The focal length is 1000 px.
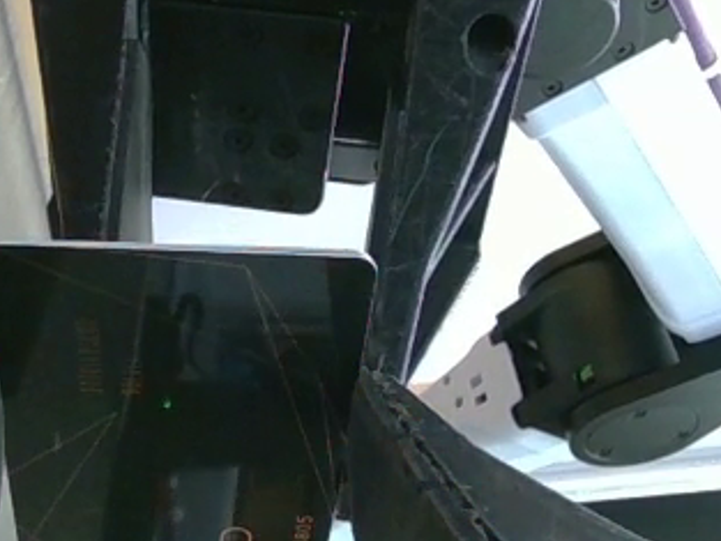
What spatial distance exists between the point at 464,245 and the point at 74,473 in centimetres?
10.1

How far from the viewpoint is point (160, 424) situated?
0.145 metres

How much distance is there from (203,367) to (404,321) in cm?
3.8

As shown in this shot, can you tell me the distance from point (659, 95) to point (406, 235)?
21.3cm

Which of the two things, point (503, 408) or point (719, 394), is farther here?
point (503, 408)

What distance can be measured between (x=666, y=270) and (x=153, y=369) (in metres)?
0.332

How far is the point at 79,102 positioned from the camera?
16.2 centimetres

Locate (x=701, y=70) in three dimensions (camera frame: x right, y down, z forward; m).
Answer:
(0.117, -0.071, 0.374)

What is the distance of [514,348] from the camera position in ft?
1.756

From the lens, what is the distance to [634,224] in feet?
1.349

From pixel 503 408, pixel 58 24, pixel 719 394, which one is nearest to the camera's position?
pixel 58 24

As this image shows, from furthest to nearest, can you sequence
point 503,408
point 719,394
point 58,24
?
point 503,408
point 719,394
point 58,24

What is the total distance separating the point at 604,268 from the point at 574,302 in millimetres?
22

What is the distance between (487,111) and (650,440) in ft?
1.221

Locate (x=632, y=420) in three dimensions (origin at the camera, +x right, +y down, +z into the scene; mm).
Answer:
(123, 70, 493)

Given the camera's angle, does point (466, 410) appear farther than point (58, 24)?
Yes

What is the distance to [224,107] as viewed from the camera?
0.201 m

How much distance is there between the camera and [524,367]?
52.9 centimetres

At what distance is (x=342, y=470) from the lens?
4.30 inches

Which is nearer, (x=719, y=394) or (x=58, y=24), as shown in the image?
(x=58, y=24)

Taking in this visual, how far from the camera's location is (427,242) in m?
0.167

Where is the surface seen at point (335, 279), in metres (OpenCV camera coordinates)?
(-0.004, 0.001, 0.138)

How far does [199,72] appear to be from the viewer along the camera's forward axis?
0.644 feet
